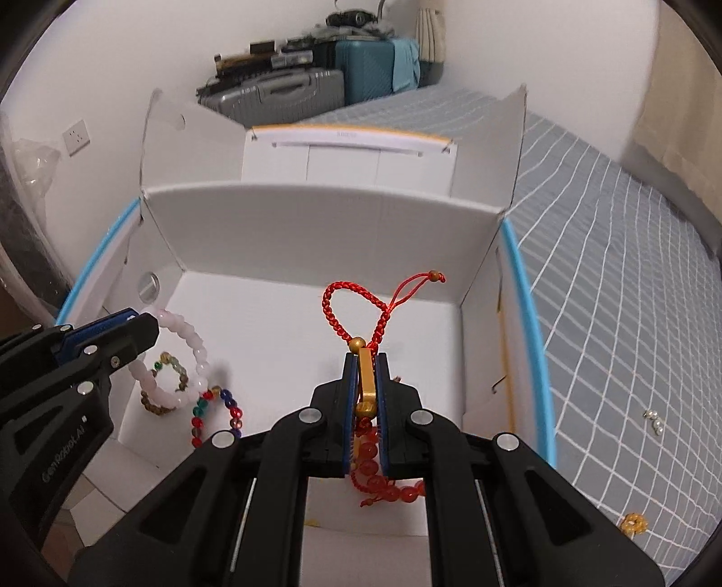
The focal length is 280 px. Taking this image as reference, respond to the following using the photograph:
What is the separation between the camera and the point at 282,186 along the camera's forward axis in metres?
0.19

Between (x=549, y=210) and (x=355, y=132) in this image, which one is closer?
(x=355, y=132)

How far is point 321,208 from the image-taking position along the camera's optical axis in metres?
0.20

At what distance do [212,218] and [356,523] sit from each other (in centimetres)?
28.3

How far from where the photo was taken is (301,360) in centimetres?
23.6

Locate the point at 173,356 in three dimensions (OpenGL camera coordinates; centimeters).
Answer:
(-19.4, -6.2, -22.1)

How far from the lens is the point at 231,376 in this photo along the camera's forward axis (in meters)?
0.22

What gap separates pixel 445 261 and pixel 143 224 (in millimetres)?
296

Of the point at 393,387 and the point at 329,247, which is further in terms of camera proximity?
the point at 329,247

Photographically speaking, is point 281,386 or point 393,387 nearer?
point 393,387

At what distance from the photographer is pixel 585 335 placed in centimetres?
26.7

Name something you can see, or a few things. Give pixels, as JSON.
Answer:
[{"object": "red cord bracelet", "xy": [359, 307]}]

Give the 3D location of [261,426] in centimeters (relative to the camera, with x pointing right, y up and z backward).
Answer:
(-8.9, -10.9, -19.8)

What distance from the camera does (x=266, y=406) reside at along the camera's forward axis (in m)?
0.21

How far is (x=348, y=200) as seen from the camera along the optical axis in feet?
0.64

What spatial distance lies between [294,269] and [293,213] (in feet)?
0.22

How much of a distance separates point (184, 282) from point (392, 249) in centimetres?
24.6

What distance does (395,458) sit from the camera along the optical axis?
64 mm
